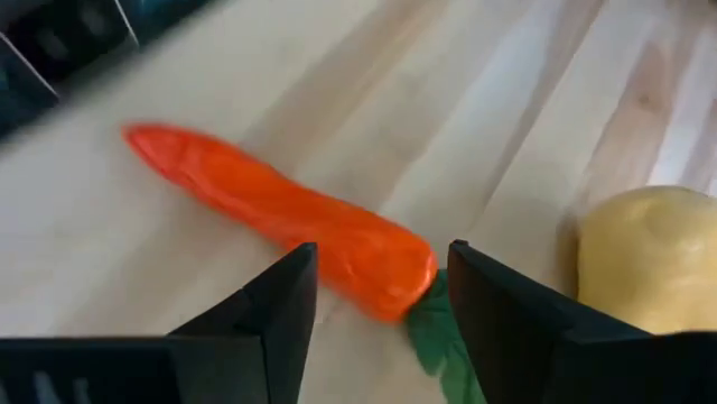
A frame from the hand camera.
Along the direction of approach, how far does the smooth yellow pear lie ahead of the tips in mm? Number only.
53
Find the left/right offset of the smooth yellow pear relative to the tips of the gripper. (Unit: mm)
right by 121
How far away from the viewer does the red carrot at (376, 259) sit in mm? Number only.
147
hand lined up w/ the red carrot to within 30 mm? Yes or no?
Yes.
